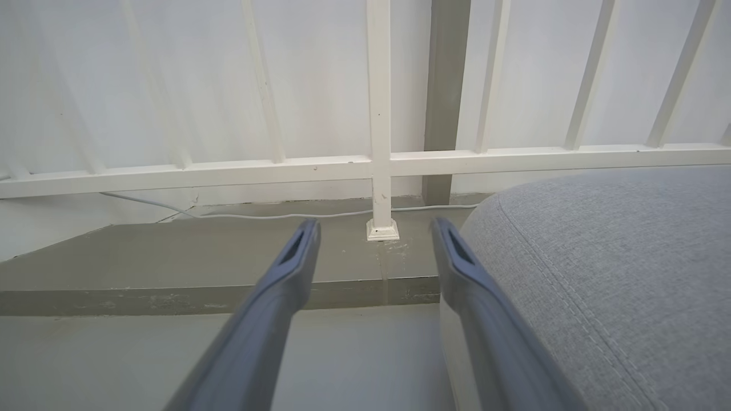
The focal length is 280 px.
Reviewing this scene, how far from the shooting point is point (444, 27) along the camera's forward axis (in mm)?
608

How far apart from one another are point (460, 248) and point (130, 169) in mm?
718

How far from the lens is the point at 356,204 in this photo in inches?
31.18

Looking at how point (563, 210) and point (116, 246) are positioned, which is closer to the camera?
point (563, 210)

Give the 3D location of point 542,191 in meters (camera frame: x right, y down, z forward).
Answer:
(0.173, -0.014, 0.269)

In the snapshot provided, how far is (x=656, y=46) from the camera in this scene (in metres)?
0.669

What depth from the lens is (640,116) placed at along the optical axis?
2.499ft

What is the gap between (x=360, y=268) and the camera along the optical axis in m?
0.561

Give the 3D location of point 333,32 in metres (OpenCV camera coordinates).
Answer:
(-0.073, -0.415, 0.666)

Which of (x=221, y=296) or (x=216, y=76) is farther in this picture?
(x=216, y=76)

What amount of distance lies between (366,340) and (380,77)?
46.6cm

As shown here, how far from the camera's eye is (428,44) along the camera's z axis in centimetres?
69.6

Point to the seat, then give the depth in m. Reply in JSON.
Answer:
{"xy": [617, 256], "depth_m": 0.183}

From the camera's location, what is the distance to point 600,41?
471 millimetres

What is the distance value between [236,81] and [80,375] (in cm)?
69.1

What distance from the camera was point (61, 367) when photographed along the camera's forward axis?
475mm

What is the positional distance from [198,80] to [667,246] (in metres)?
0.902

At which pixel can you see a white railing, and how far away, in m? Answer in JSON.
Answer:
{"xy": [376, 113], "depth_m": 0.514}

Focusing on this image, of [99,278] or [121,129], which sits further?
[121,129]
